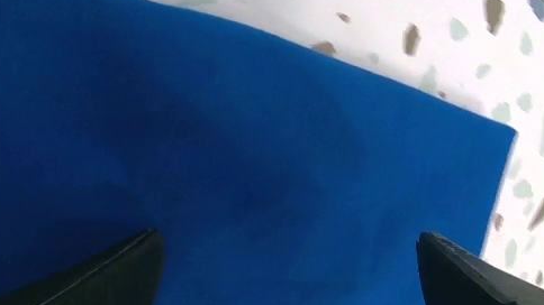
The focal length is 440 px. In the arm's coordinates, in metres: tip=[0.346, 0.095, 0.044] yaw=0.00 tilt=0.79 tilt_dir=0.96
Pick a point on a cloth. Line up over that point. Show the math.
Cloth: pixel (112, 114)
Spot straight below the gripper: (269, 225)
Offset right in the image ≈ -0.049 m
Offset up in the image ≈ 0.043 m
Image right, in the arm's axes = (cos(yaw), sin(yaw)) = (cos(0.00), sin(0.00)) = (1.000, 0.000)
Image up, in the arm's axes = (-sin(yaw), cos(yaw)) = (0.000, 1.000)
Move = offset right · image right + offset up · image up = -0.049 · (1.000, 0.000) + 0.043 · (0.000, 1.000) = (-0.049, 0.043) m
Target = tip + move = (0.346, 0.095) + (-0.049, 0.043) = (0.297, 0.138) m
Length of the move = √((-0.049)² + 0.043²) = 0.065 m
Lined up before the move (within 0.02 m)? 0.065 ≥ 0.02, so no
